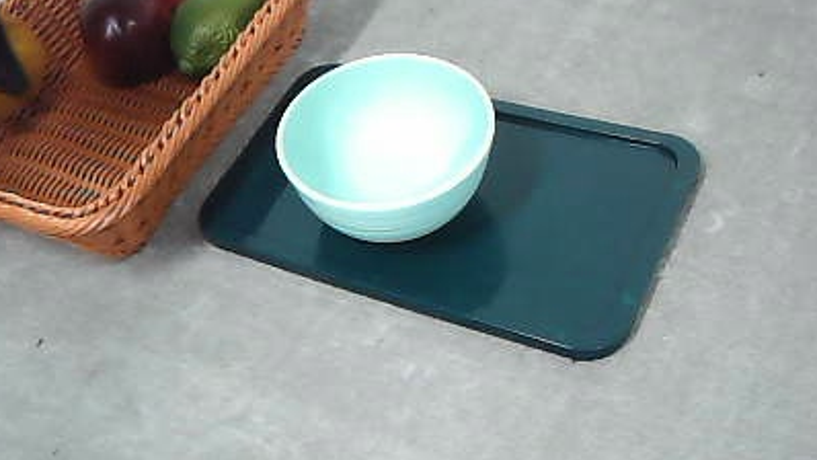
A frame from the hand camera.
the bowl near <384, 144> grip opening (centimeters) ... 12
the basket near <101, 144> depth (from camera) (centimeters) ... 61
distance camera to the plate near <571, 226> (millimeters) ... 519
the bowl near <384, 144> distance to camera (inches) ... 22
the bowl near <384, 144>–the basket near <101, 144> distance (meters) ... 0.20
